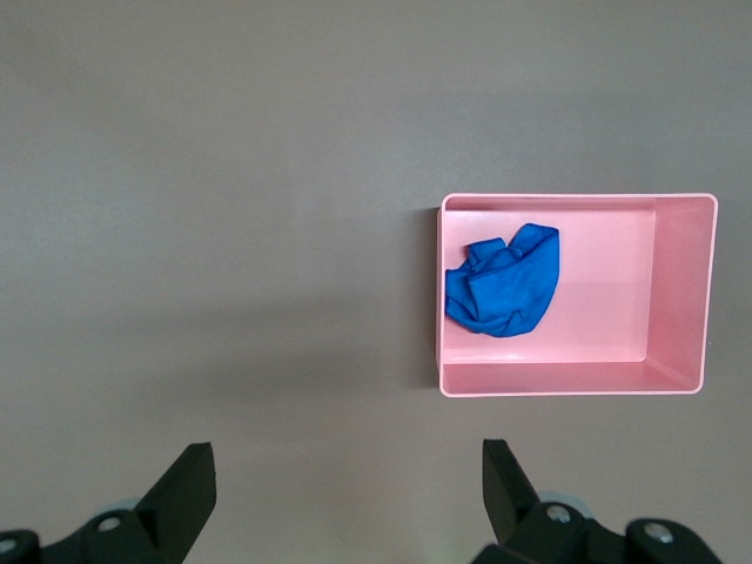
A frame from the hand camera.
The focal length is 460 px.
The actual distance between the blue cloth near (505,283) and the pink bin near (683,293) is close to 8.8 inches.
The blue cloth is approximately 5.9 inches in width.
